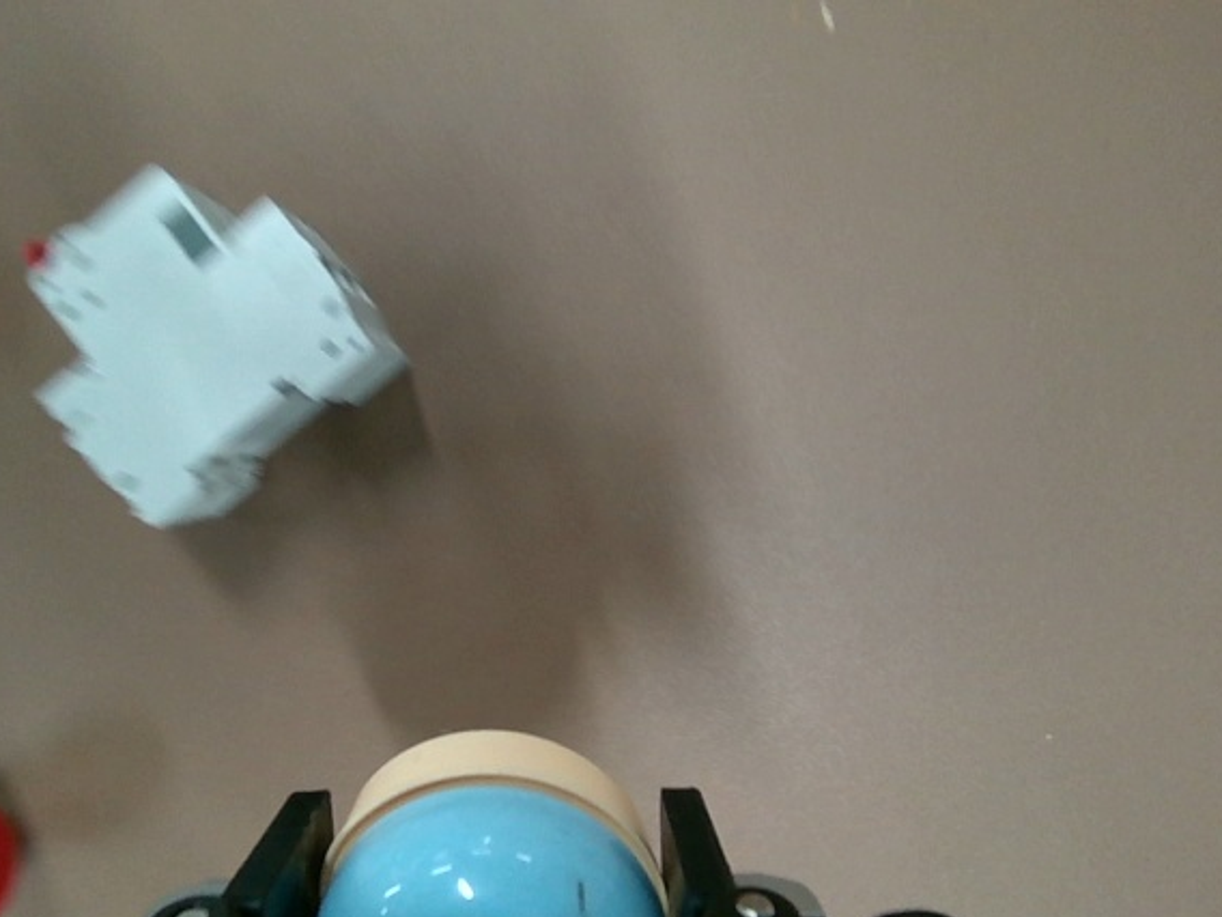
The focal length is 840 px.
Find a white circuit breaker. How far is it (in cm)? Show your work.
Location: (216, 323)
Endpoints: (65, 430), (313, 230)
Apparent size = sqrt((313 - 65)^2 + (430 - 230)^2) = 319 px
Real size: about 7.9 cm
Distance = focal length * real size / apparent size = 840 * 7.9 / 319 = 20.8 cm
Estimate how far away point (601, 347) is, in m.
0.228
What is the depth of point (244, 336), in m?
0.199
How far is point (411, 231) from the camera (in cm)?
22.8
